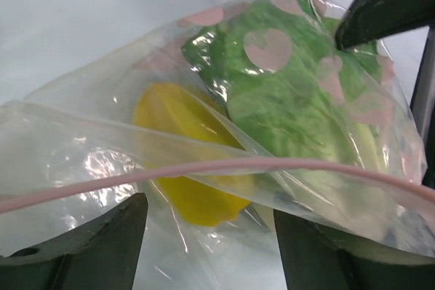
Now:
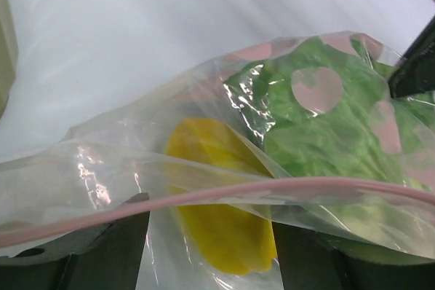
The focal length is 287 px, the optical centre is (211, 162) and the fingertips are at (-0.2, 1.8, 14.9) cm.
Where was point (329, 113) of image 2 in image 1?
[282, 69]
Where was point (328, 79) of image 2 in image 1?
[278, 41]
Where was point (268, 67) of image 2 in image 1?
[222, 28]
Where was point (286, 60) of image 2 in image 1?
[238, 21]
